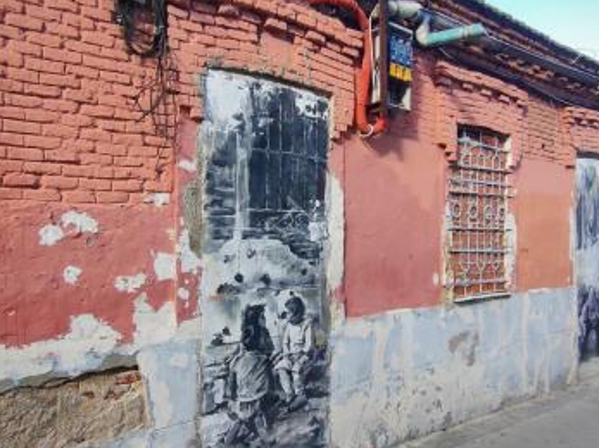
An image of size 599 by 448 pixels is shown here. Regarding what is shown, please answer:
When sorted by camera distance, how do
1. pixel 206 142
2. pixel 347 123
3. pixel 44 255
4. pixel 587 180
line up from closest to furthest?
1. pixel 44 255
2. pixel 206 142
3. pixel 347 123
4. pixel 587 180

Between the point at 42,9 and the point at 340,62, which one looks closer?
the point at 42,9

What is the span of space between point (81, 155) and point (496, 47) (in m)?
4.57

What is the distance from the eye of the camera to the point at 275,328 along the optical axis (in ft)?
13.0

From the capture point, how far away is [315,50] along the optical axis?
4289mm

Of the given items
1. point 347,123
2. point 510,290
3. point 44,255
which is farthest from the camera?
point 510,290

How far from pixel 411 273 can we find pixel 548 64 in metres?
3.47

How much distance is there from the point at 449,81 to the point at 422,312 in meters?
2.31

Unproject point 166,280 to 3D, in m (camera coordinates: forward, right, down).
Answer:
(3.42, -0.85, 0.36)

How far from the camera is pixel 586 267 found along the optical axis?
25.1 ft

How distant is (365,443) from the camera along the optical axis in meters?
4.61

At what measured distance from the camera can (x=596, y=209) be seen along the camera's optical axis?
7.88m

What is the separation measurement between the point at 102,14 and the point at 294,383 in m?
2.84

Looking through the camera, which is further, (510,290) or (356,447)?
(510,290)

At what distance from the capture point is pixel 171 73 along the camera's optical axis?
3463 millimetres

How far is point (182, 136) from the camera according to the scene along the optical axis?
138 inches

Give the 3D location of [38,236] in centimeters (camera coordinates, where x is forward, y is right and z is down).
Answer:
(293, -143, 7)

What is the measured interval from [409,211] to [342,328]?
1.37 metres

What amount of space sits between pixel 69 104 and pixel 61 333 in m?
1.31

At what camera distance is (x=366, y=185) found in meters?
4.69

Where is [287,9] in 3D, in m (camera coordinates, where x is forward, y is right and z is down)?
(4.04, -0.09, -1.59)

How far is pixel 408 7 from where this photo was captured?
481 centimetres

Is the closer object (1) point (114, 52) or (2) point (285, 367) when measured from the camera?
(1) point (114, 52)
